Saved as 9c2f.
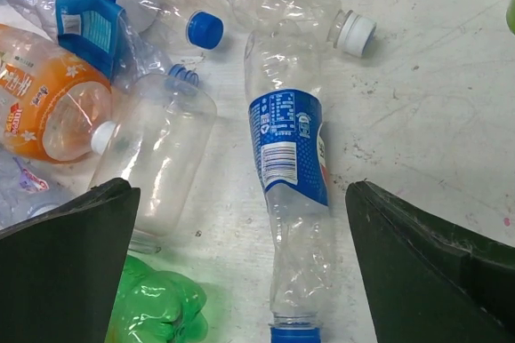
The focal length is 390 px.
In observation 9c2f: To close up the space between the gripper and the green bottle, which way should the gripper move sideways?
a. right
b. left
b.
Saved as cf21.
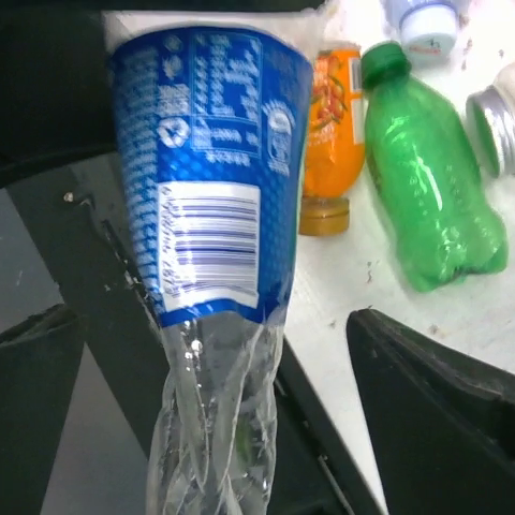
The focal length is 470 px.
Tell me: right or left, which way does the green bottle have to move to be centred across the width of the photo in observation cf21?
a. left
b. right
a.
